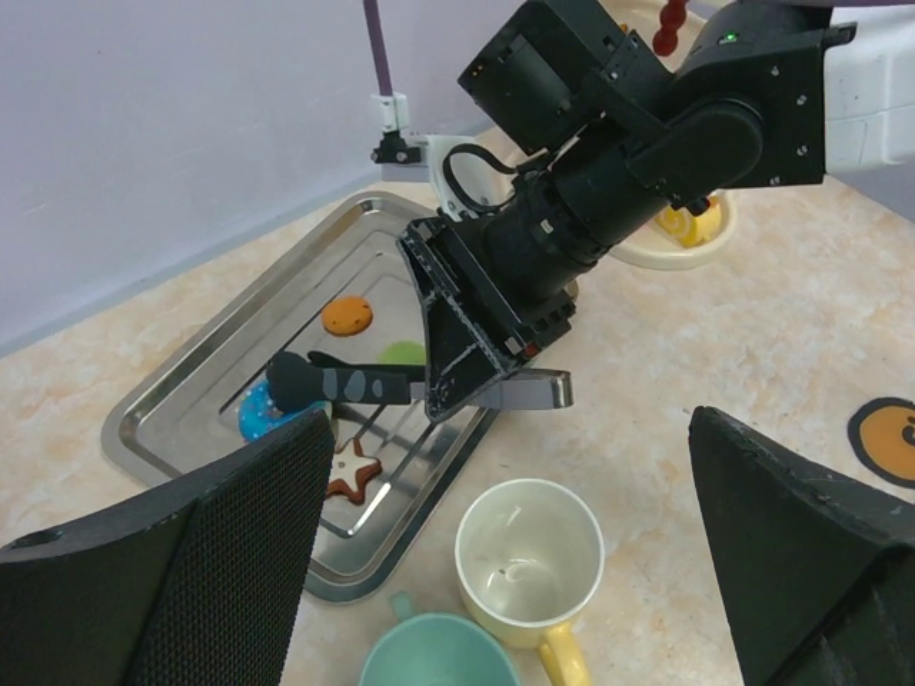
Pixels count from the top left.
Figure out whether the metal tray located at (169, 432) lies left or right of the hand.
left
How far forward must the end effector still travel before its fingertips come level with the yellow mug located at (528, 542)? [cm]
~7.8 cm
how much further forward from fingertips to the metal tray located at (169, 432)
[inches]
~6.7 in
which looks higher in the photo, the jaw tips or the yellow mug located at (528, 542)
the jaw tips
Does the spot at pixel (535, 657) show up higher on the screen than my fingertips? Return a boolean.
false
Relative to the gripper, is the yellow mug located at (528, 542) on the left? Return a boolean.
false
